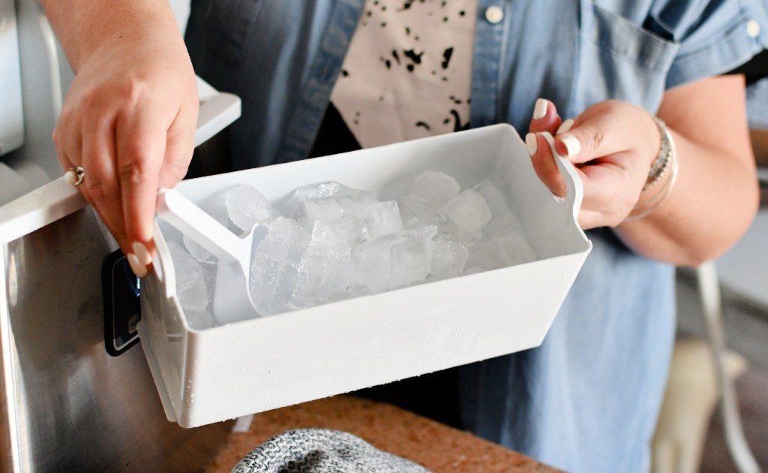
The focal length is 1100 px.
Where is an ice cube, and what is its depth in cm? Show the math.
Pixel: (270, 261)
Edge pixels: (256, 309), (283, 217)
Span in pixels = sqrt((283 - 256)^2 + (309 - 217)^2) = 96 px
True span ≈ 5.8 cm
Distance from the camera = focal length * true span / span in pixels = 1100 * 5.8 / 96 = 66.5 cm
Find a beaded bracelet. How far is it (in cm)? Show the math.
Pixel: (658, 173)
Edge pixels: (646, 215), (671, 134)
Span in pixels = sqrt((671 - 646)^2 + (215 - 134)^2) = 85 px
True span ≈ 6.3 cm
Distance from the camera = focal length * true span / span in pixels = 1100 * 6.3 / 85 = 81.5 cm
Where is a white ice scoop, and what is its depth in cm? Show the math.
Pixel: (220, 248)
Edge pixels: (172, 189), (257, 315)
Span in pixels = sqrt((257 - 172)^2 + (315 - 189)^2) = 152 px
True span ≈ 8.7 cm
Distance from the camera = focal length * true span / span in pixels = 1100 * 8.7 / 152 = 63.0 cm
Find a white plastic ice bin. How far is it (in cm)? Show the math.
Pixel: (375, 318)
Edge pixels: (154, 374), (577, 208)
Span in pixels = sqrt((577 - 154)^2 + (374 - 208)^2) = 454 px
True span ≈ 26.3 cm
Distance from the camera = focal length * true span / span in pixels = 1100 * 26.3 / 454 = 63.7 cm
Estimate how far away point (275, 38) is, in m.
0.904
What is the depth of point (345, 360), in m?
0.624
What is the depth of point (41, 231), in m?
0.613
